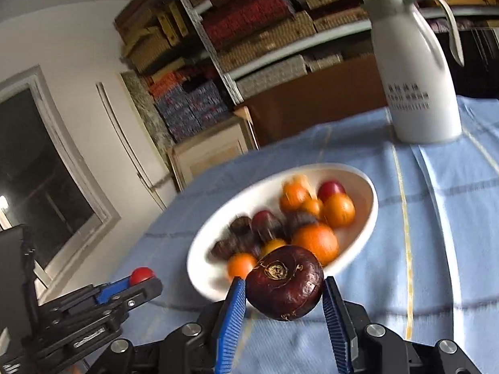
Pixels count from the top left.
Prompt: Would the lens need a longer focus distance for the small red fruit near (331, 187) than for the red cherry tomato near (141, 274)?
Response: yes

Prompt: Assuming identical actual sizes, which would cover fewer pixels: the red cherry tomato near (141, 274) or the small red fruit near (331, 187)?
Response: the small red fruit

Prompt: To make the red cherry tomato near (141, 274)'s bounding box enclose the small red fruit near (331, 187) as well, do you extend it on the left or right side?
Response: right

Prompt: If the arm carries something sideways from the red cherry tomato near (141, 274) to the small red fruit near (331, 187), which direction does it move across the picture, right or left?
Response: right

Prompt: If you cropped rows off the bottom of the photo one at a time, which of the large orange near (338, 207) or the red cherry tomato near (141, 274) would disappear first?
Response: the red cherry tomato

